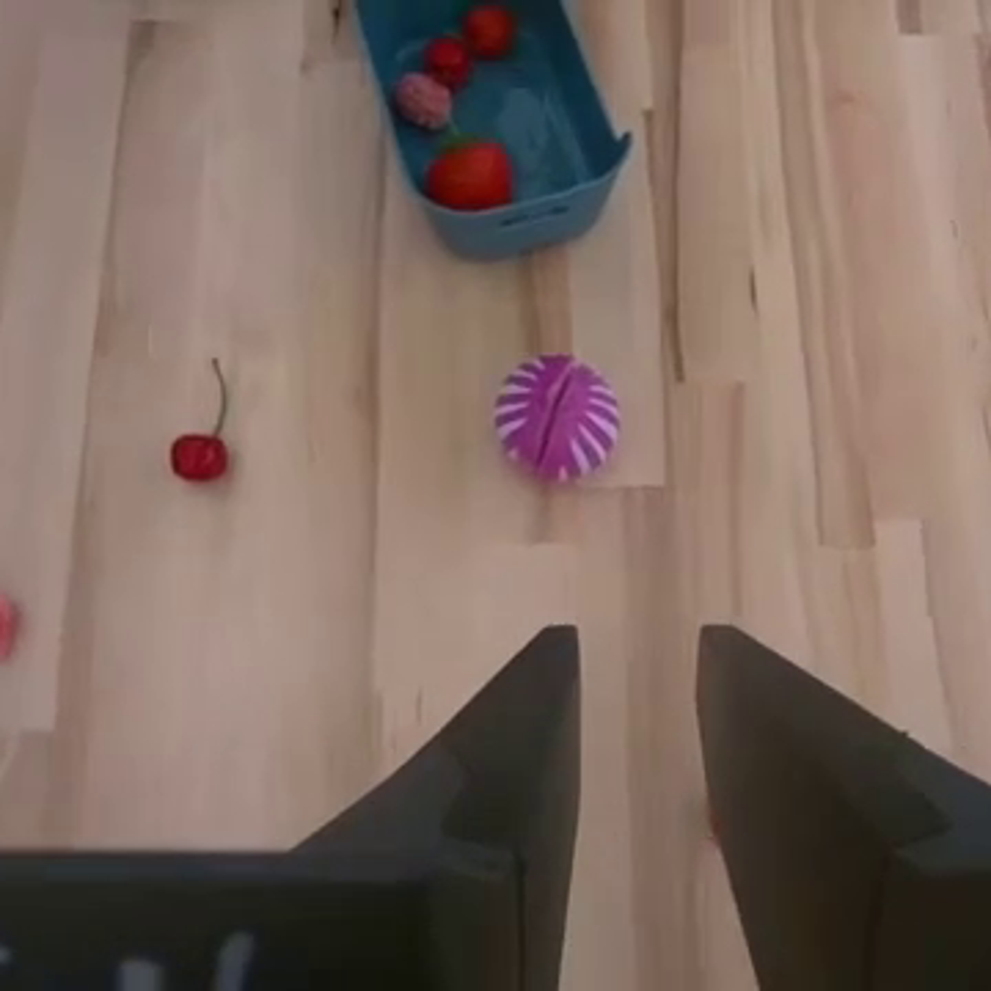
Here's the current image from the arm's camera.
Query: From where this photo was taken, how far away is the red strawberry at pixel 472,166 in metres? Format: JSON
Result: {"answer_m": 0.420}
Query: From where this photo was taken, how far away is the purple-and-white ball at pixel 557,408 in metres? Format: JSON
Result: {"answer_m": 0.388}
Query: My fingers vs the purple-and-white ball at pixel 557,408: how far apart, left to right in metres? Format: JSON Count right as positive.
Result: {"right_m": -0.015}
